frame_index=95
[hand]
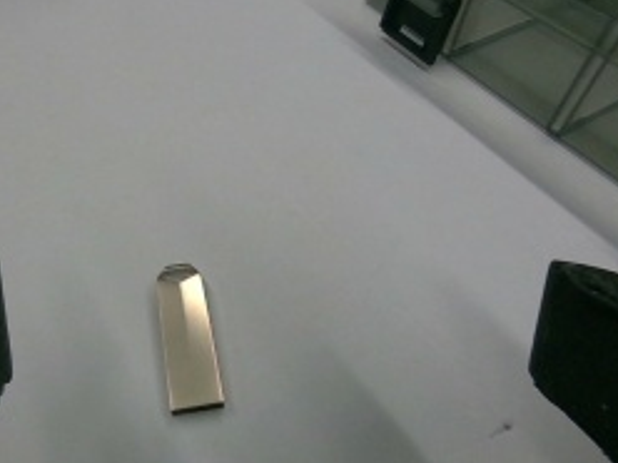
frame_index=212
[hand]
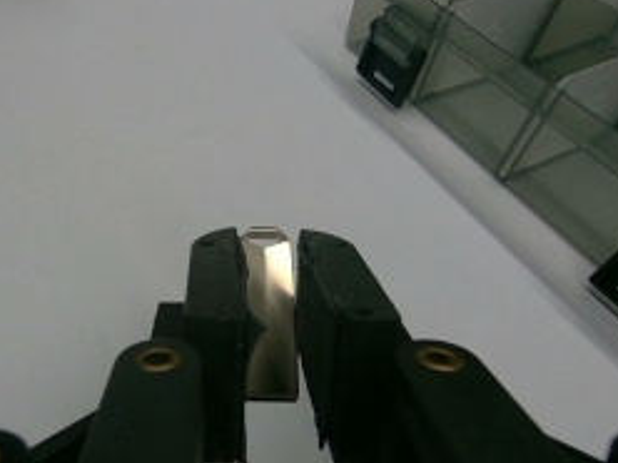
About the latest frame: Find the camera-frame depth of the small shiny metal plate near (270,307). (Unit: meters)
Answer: 0.091 metres
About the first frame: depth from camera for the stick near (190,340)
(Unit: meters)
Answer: 0.128 metres
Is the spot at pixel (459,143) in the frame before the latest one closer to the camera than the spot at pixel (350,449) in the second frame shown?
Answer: nope
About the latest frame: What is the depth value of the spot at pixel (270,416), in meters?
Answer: 0.135 metres
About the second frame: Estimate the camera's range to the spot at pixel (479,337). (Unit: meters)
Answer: 0.164 metres
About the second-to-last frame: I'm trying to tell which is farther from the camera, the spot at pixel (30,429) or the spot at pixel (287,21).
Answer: the spot at pixel (287,21)
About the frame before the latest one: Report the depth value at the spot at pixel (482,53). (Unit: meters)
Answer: 0.194 metres
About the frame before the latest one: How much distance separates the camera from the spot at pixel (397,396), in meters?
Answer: 0.129 metres
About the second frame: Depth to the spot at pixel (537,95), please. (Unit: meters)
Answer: 0.181 metres
